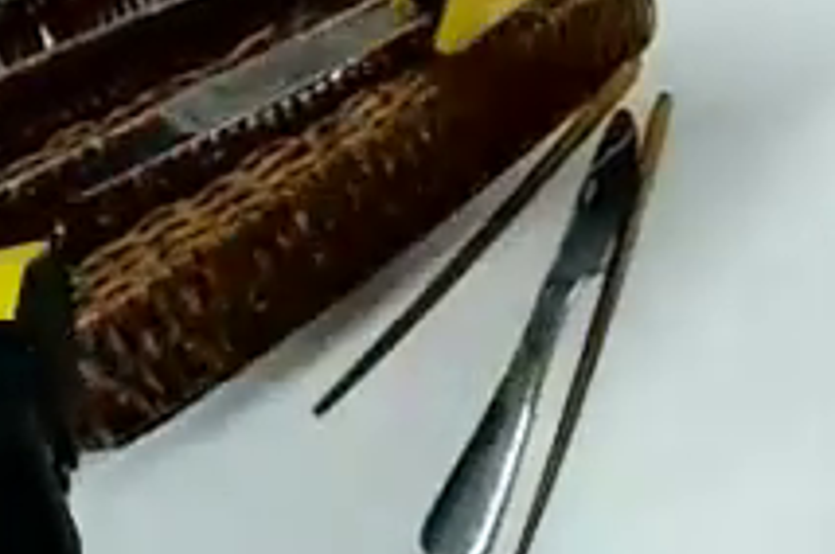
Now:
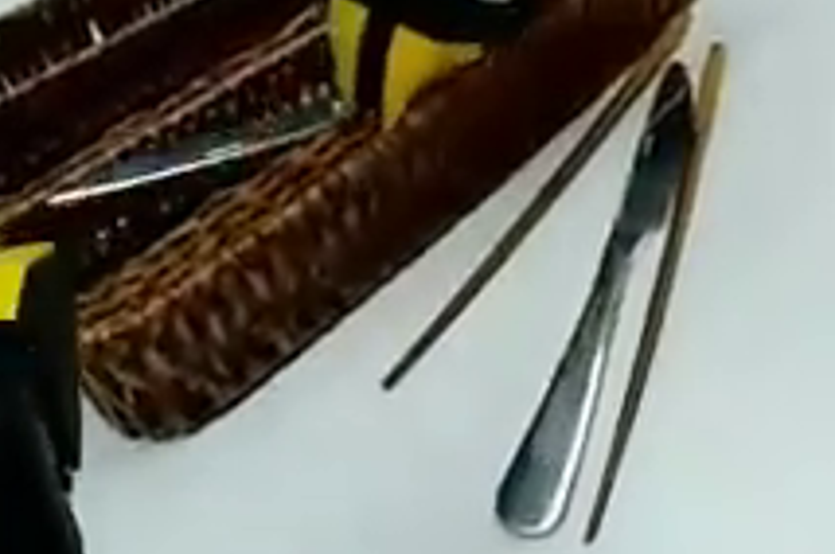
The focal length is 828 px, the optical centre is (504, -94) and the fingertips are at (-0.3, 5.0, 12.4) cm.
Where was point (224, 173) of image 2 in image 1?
[166, 189]
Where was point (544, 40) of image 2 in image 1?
[493, 78]
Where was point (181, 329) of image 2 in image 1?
[115, 342]
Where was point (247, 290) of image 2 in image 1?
[182, 307]
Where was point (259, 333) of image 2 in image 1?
[192, 351]
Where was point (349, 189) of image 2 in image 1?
[288, 214]
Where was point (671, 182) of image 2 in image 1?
[611, 228]
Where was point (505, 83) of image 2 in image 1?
[451, 119]
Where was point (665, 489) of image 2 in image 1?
[594, 528]
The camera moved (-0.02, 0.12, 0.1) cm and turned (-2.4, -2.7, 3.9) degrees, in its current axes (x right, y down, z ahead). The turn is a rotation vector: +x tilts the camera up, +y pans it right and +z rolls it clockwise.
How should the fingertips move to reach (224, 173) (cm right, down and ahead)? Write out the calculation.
In image 1: (166, 189)
Lens distortion: too large to triangulate
Estimated depth: about 29.5 cm
Right of the camera: about -10.8 cm
Down from the camera: about 10.3 cm
From the fingertips = (right, down, depth) - fingertips = (-10.8, 10.3, 29.5) - (-0.3, 5.0, 12.4) = (-10.5, 5.3, 17.1) cm
Between the fingers? no
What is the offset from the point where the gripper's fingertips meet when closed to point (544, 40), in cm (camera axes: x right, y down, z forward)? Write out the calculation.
In image 1: (493, 78)
Lens distortion: small
Corrected for the turn = (493, 78) rotated by (2.4, 2.7, -3.9) degrees = (542, 41)
Parallax in x = 542 - 544 = -2 px, too small to triangulate
Estimated depth: about 30.8 cm
Right of the camera = (x - centre x) * depth / focal length = (544 - 504) * 30.8 / 828 = 1.5 cm
Down from the camera = (y - centre y) * depth / focal length = (40 - (-94)) * 30.8 / 828 = 5.0 cm
From the fingertips = (right, down, depth) - fingertips = (1.5, 5.0, 30.8) - (-0.3, 5.0, 12.4) = (1.8, 0.0, 18.4) cm
Between the fingers? no
